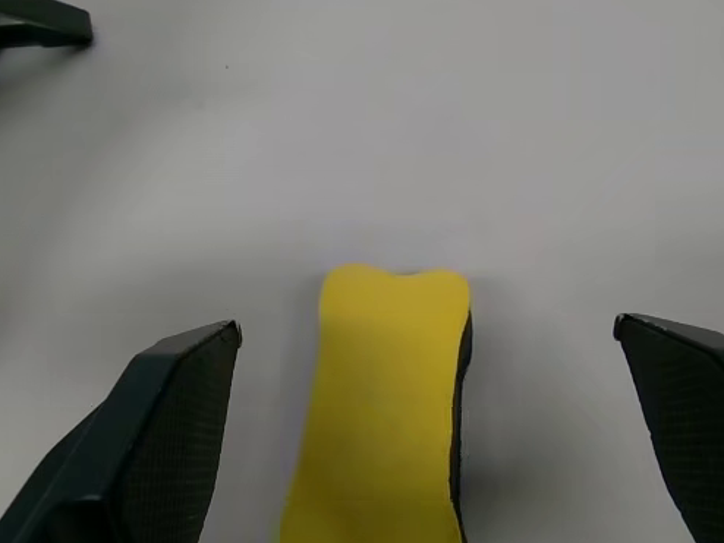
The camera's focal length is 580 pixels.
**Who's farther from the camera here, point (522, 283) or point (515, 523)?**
Point (522, 283).

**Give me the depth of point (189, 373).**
3.0in.

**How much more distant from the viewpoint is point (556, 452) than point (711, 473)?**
2.1in.

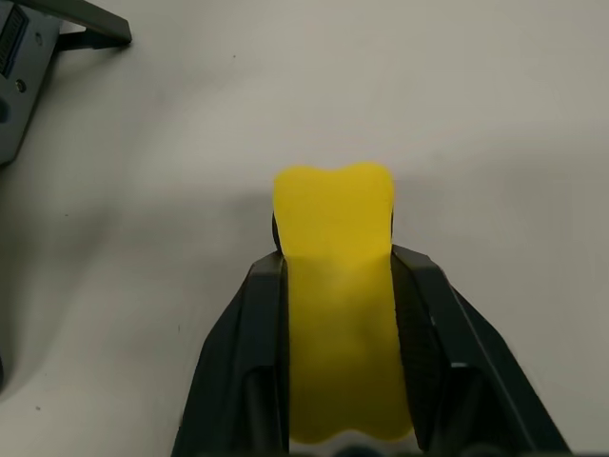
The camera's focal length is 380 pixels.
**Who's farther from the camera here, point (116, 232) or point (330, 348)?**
Point (116, 232).

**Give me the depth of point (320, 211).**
3.8in.

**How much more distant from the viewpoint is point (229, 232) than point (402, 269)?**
1.8in.

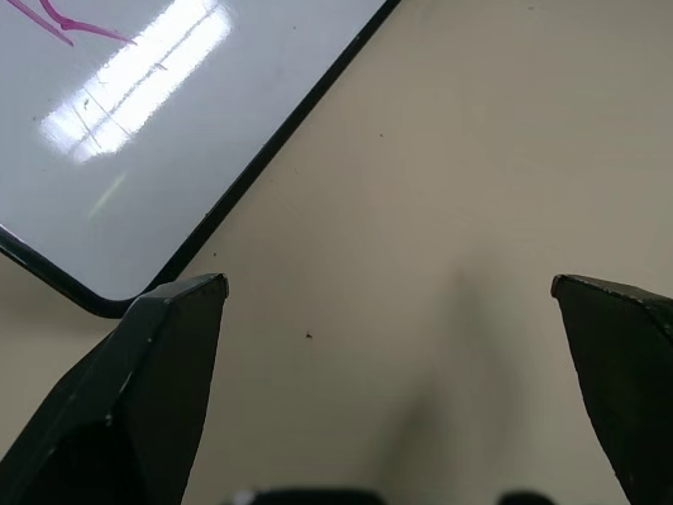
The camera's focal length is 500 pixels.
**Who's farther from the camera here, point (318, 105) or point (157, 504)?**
Point (318, 105).

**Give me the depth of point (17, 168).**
5.0in.

